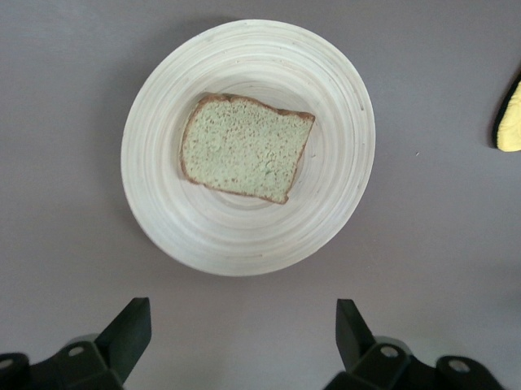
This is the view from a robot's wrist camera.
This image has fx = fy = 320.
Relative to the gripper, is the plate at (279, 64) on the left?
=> No
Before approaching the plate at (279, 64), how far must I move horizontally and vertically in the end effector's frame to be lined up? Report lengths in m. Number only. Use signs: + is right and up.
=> (0.028, 0.193)
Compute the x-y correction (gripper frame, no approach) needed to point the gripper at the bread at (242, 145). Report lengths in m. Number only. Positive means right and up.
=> (-0.013, 0.105)
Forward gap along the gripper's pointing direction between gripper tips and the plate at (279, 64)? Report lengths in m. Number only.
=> 0.199
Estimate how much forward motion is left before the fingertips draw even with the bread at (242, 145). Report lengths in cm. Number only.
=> 20.7
